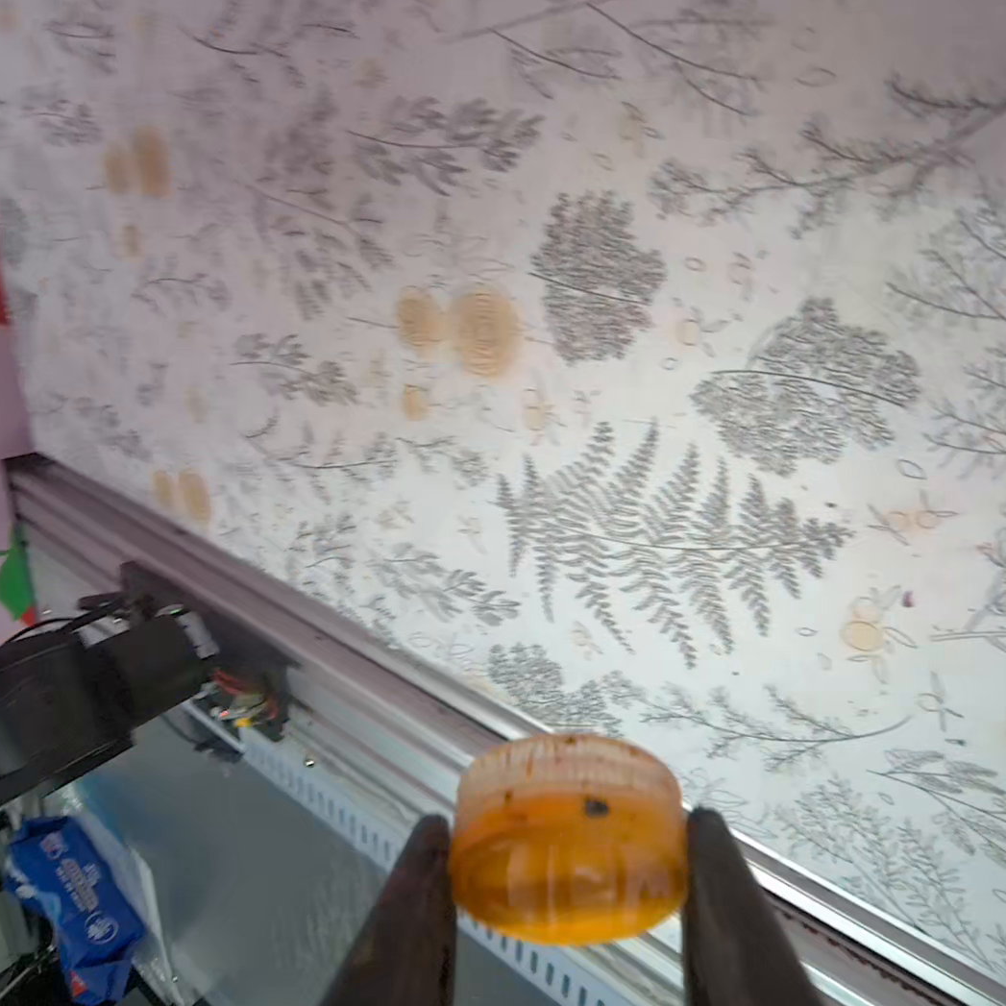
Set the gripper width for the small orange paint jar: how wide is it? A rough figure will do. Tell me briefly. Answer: Best guess: 3 centimetres.
